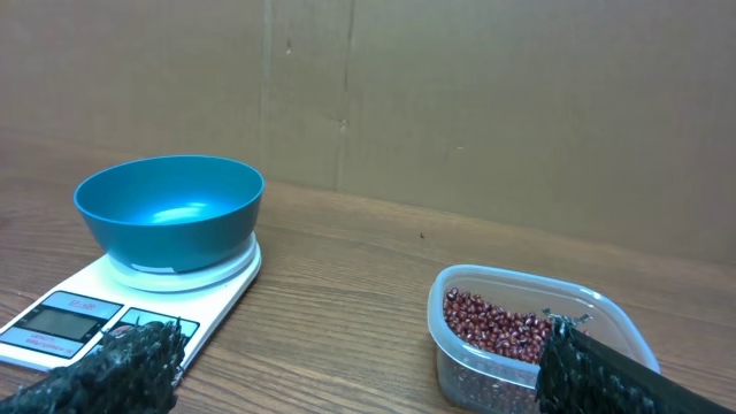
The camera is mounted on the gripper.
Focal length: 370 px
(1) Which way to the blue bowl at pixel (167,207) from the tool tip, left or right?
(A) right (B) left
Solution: B
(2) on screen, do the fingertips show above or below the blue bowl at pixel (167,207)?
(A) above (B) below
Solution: B
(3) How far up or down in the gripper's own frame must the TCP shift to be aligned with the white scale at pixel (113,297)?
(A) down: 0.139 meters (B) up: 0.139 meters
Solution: A
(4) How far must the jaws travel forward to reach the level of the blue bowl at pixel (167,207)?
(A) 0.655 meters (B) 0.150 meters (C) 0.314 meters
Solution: C
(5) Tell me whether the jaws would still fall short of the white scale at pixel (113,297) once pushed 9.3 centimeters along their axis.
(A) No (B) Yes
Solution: B
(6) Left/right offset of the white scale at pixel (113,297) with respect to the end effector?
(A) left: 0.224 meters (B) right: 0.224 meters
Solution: A
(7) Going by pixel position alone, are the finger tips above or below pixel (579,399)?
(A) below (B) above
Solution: B
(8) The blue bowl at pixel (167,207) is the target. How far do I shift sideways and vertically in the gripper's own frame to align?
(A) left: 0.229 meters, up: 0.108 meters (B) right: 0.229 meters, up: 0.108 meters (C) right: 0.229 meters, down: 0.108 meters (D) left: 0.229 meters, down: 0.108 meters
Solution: D
